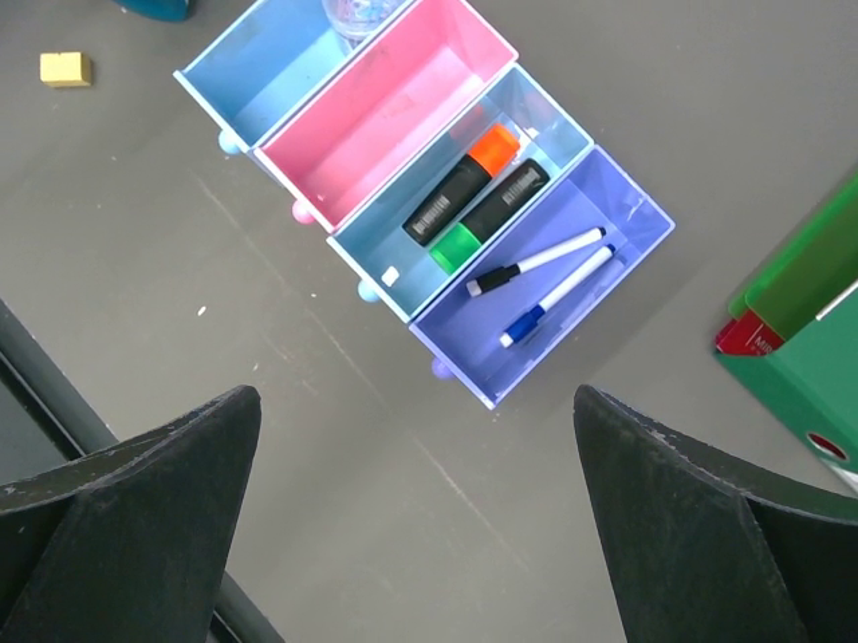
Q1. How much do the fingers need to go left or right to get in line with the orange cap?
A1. 55 mm to the right

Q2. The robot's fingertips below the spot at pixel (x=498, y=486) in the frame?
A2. no

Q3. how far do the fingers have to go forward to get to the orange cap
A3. 268 mm

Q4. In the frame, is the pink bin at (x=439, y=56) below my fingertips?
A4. no

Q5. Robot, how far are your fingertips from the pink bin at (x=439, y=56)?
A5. 343 mm

